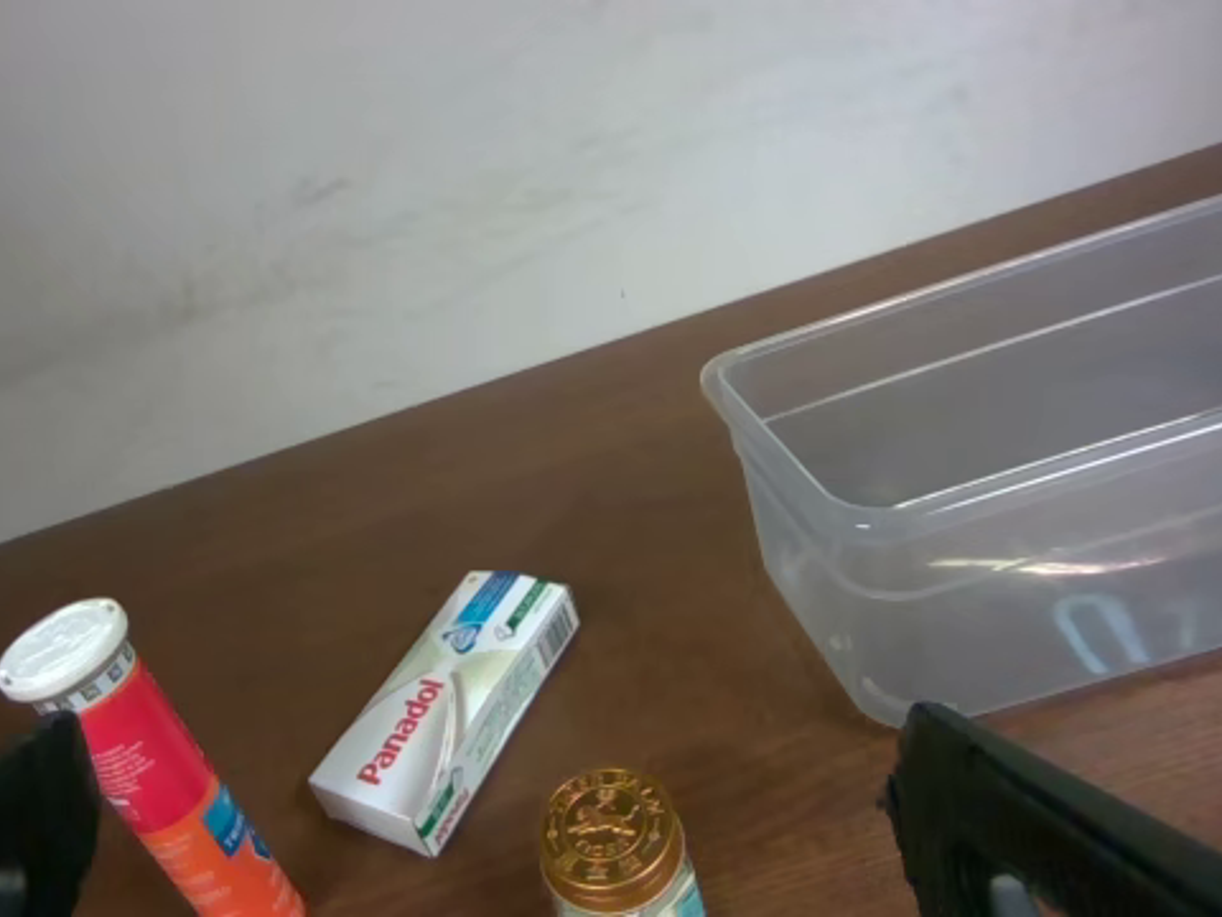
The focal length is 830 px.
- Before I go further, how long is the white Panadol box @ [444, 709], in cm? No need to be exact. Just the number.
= 12
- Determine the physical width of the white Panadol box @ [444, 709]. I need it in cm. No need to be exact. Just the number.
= 5
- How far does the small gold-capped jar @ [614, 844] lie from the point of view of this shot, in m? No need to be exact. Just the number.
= 0.21
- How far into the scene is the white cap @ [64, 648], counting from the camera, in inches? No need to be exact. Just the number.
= 8
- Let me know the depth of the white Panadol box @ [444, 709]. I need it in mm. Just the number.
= 305
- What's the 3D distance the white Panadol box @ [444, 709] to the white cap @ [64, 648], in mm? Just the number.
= 142
